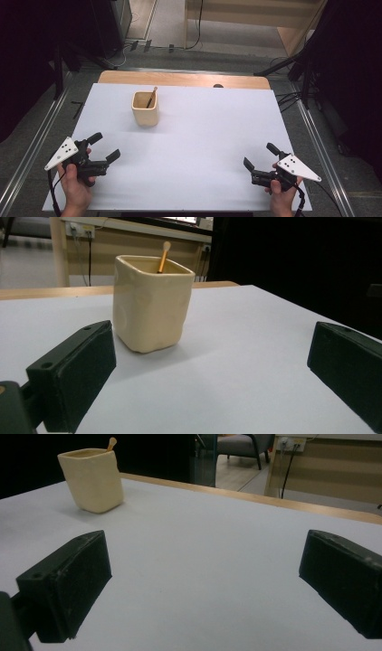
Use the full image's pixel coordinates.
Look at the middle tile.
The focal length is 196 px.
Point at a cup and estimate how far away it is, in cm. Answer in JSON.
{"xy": [151, 302], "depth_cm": 22.1}
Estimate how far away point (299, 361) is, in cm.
33.5
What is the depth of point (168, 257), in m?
1.812
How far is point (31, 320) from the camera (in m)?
0.279
